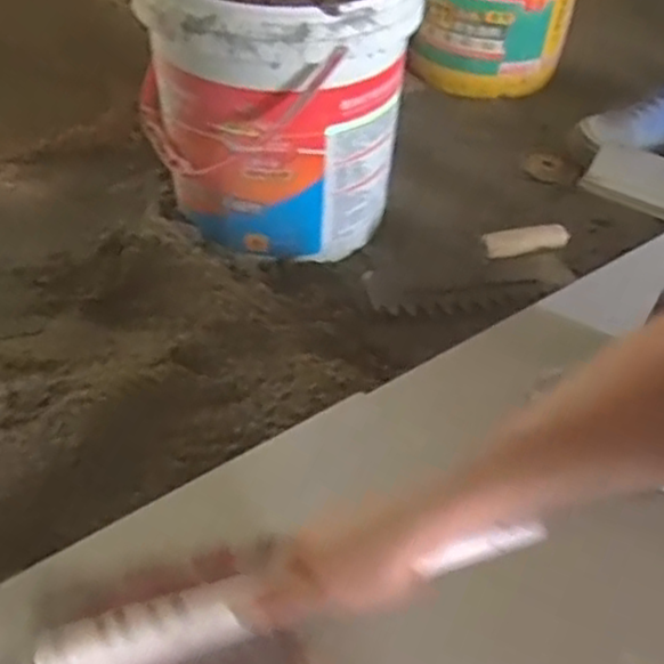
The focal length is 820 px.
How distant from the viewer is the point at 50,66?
1298mm

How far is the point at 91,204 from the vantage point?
1118mm

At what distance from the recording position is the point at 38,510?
0.67 meters

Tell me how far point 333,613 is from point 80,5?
1088 mm

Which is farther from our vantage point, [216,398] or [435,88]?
[435,88]

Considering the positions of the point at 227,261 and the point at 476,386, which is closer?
the point at 476,386

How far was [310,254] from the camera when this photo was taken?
1.03 metres

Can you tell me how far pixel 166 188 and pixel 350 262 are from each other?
0.28 m

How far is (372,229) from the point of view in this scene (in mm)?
1070

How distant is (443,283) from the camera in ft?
3.42

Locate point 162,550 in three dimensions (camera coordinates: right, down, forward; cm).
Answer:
(-12.3, 15.9, 60.5)

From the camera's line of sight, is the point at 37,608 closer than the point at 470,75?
Yes

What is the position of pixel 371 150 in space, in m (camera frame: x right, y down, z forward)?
(0.047, -0.215, 0.962)

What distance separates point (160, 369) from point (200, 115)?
30.3 centimetres

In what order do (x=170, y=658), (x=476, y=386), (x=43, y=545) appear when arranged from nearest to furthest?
(x=170, y=658) < (x=43, y=545) < (x=476, y=386)

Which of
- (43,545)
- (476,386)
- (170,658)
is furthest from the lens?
(476,386)

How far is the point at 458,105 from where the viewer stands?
4.508ft

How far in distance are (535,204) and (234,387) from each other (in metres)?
0.61

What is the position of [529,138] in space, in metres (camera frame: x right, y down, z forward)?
(0.325, -0.318, 1.325)

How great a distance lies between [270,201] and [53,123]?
0.55 m

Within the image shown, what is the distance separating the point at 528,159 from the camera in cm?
126.0

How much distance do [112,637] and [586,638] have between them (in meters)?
0.34

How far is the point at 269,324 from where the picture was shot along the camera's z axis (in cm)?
87.0
